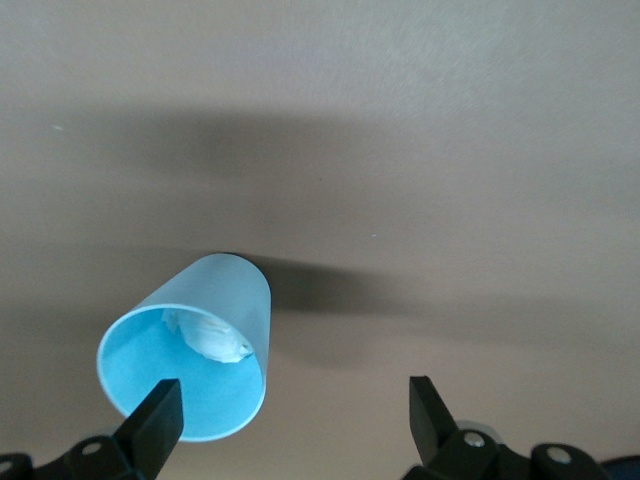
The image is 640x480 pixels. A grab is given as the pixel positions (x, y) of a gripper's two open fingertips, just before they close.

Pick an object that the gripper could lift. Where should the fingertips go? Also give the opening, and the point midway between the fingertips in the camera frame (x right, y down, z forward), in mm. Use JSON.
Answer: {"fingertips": [[138, 275], [282, 350]], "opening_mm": 90, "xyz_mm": [-61, 41, 216]}

